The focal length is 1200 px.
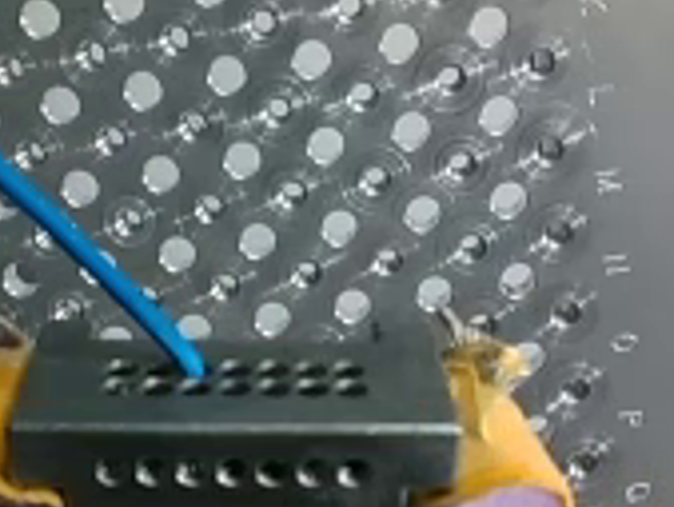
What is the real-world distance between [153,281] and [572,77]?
11.1cm

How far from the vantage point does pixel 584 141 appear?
0.969 feet

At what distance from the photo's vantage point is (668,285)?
0.312 m

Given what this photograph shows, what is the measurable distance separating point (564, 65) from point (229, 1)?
0.080 meters

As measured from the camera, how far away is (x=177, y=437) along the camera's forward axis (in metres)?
0.112

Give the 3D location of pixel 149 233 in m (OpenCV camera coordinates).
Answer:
(-0.046, -0.005, 0.294)

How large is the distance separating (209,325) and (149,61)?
66 mm

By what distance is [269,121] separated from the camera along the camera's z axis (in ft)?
0.944

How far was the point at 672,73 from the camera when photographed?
0.297 m

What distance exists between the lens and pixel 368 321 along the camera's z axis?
301 millimetres

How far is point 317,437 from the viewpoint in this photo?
113mm

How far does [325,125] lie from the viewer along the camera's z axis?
0.288 meters

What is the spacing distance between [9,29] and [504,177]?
0.122 m

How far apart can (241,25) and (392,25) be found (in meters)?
0.035

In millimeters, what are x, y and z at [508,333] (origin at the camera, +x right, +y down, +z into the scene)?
(43, 20, 303)

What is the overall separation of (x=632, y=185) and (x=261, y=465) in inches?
8.18

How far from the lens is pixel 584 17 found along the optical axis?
11.35 inches

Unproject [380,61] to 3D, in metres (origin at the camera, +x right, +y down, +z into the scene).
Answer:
(0.010, -0.044, 0.286)
